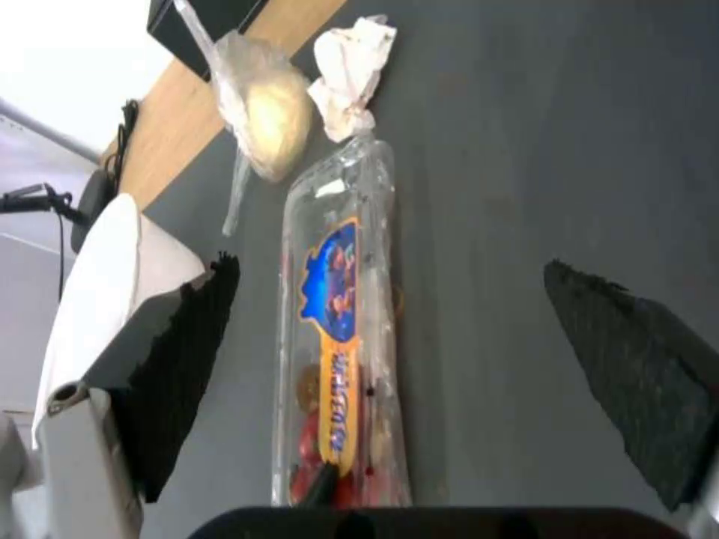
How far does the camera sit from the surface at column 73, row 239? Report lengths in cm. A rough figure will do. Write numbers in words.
Seventy-nine centimetres
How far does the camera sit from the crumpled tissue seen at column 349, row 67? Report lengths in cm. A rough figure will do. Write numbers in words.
Thirty-one centimetres
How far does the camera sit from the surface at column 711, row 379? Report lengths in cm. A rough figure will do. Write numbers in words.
Seven centimetres
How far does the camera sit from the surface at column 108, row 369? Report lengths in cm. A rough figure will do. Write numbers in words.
Seven centimetres
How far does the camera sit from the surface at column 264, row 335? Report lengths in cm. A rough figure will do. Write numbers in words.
Thirty-three centimetres
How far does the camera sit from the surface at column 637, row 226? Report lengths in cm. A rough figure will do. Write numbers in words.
Eighteen centimetres
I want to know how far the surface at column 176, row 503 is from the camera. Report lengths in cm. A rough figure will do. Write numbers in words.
Thirty-five centimetres
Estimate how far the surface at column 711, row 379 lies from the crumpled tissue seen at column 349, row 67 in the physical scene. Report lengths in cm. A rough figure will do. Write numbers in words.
Twenty-nine centimetres
